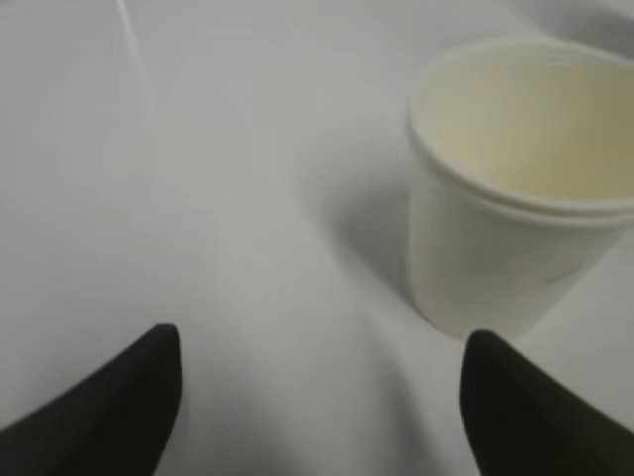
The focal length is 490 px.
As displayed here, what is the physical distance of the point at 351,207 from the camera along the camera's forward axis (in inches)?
8.93

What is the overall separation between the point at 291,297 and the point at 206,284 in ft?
0.117

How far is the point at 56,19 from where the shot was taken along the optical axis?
0.371 metres

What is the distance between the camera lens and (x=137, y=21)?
36.5 cm

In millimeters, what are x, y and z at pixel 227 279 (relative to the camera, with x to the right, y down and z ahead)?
(-37, 23, 199)

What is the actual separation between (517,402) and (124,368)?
0.245 feet

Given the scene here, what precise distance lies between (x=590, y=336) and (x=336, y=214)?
11.1cm

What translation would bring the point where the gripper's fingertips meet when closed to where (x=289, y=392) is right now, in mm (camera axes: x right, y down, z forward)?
(-12, 26, 45)

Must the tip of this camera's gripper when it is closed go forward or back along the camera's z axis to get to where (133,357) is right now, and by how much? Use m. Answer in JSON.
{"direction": "back", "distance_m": 0.023}

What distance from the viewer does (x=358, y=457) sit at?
0.151m

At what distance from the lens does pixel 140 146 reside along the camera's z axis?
26.1 centimetres

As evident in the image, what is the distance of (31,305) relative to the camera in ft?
0.629

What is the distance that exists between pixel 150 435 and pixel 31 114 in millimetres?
247

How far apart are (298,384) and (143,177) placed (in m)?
0.135

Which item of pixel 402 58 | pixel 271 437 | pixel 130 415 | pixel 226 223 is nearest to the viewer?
pixel 130 415

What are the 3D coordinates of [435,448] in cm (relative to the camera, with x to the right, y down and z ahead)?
(3.7, 7.0, 15.3)

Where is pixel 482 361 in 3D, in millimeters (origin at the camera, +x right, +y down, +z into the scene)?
(36, 30, 106)

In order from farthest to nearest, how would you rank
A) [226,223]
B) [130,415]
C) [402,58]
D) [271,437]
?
[402,58], [226,223], [271,437], [130,415]

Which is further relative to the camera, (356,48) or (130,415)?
(356,48)

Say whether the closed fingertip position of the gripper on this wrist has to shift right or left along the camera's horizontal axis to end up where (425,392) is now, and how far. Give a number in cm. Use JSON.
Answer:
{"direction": "right", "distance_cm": 3.4}

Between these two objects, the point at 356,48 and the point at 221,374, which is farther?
the point at 356,48

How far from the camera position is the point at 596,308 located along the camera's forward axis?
187 millimetres

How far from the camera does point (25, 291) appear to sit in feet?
0.645

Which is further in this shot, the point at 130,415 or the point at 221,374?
the point at 221,374

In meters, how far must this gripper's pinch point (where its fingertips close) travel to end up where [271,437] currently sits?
0.054

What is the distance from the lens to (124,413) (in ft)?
0.290

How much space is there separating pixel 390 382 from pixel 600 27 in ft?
1.032
